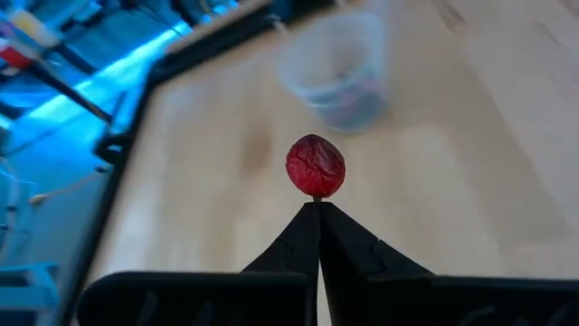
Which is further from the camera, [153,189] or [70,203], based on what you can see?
[70,203]

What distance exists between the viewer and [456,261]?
0.721 feet

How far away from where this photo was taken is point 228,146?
1.357 feet

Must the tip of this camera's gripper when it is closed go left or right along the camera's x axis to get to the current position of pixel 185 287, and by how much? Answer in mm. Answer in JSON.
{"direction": "left", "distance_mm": 23}

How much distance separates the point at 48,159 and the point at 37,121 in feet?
3.487

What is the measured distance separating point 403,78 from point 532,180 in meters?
0.167

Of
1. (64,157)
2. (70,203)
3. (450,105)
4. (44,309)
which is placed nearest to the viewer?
(450,105)

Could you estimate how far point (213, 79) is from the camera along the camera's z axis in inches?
21.05

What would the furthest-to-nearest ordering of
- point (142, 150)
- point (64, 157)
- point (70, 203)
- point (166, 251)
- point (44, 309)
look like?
point (64, 157), point (70, 203), point (44, 309), point (142, 150), point (166, 251)

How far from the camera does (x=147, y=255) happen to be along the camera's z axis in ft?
1.221

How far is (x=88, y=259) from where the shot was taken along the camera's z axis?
41.3 cm

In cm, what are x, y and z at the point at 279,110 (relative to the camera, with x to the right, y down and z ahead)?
(-1.8, -7.7, 40.6)

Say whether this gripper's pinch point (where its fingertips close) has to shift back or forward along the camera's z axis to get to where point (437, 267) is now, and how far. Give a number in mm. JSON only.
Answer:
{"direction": "forward", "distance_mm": 113}

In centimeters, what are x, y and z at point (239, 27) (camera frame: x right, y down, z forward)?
(-10.1, -26.5, 56.0)

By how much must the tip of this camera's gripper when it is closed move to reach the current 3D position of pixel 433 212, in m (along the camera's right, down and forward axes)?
(0.109, 0.020, 0.135)

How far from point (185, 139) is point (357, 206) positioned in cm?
31.4

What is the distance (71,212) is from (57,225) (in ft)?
0.489

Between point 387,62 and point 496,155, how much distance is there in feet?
0.568

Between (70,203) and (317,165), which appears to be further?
(70,203)

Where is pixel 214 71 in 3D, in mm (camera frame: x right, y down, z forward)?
(-145, -176, 548)

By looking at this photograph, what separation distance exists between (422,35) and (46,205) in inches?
124.75

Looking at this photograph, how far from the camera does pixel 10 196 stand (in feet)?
9.524

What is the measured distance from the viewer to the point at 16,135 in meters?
3.693

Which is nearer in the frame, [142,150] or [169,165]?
[169,165]

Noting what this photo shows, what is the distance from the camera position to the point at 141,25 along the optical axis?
2895 mm

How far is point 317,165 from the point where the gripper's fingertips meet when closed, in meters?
0.019

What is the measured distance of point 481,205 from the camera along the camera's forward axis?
231 mm
